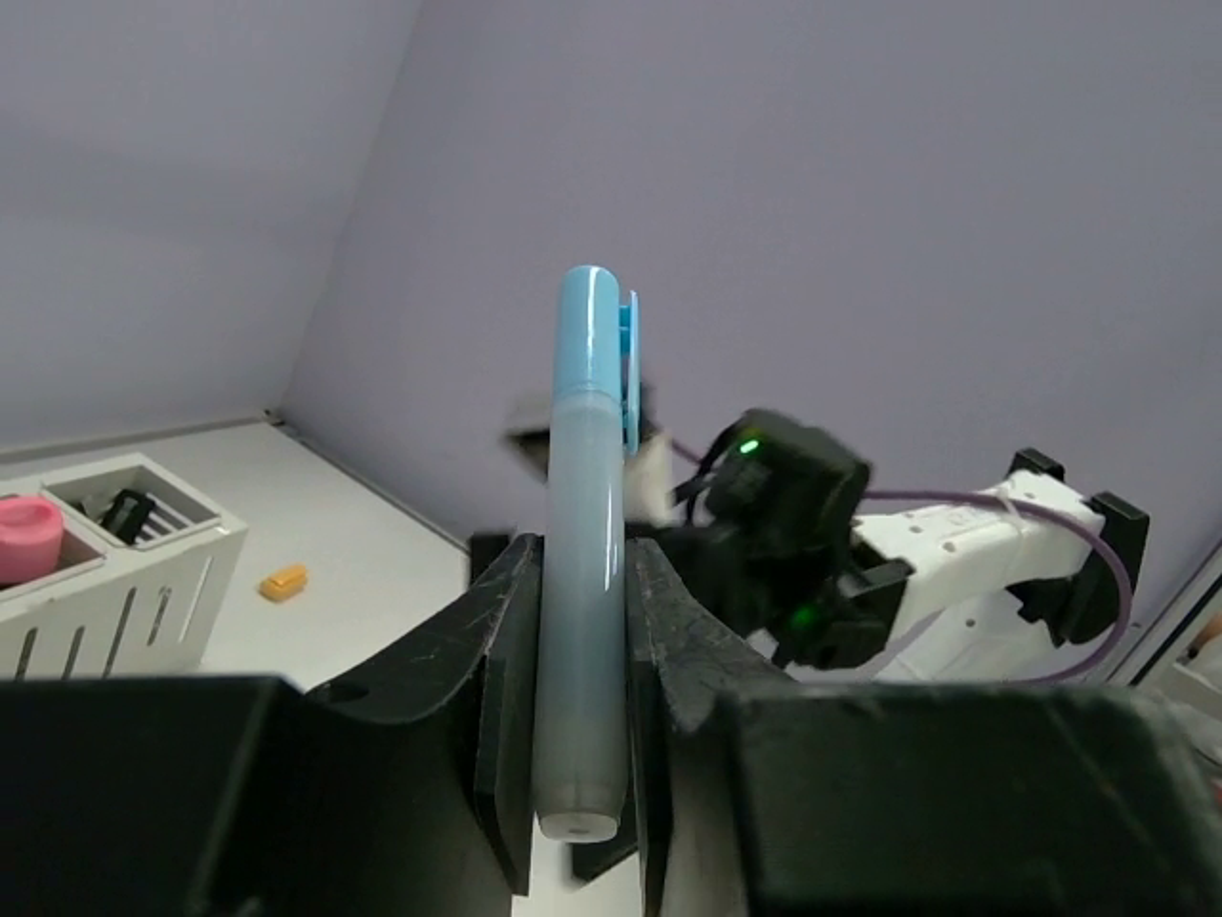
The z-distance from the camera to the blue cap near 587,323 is 16 cm.
